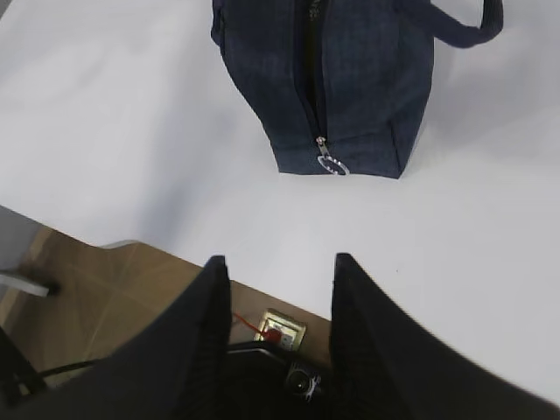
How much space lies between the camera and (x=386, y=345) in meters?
0.076

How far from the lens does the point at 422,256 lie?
0.378 meters

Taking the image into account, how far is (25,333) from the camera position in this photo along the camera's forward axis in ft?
5.019

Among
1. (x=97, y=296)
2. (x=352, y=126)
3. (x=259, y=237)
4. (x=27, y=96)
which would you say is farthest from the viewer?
(x=97, y=296)

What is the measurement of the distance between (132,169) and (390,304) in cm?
48.3

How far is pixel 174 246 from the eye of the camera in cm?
47.0

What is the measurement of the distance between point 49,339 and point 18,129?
3.712 ft

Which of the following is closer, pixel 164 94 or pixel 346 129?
pixel 346 129

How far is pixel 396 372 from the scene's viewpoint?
68 mm

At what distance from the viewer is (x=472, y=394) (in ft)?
0.199

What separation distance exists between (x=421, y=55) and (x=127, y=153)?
0.378 meters

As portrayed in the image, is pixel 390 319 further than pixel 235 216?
No

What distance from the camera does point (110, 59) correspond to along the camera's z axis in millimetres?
603

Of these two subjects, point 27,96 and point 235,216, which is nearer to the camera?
point 235,216

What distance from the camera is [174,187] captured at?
495 millimetres

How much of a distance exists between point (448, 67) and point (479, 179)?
12.1cm

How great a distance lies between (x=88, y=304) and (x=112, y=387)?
5.209 ft

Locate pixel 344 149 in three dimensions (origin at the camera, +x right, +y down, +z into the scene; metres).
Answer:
(0.051, -0.037, 0.352)

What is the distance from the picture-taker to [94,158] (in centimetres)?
55.3

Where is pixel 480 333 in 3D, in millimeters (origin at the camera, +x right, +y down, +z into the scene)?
(158, 111, 344)

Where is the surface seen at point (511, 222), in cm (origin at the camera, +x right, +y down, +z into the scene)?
(19.2, 2.4, 36.2)

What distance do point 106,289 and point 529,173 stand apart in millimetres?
1411

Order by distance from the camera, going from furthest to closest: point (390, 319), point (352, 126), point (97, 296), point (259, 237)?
point (97, 296), point (259, 237), point (352, 126), point (390, 319)
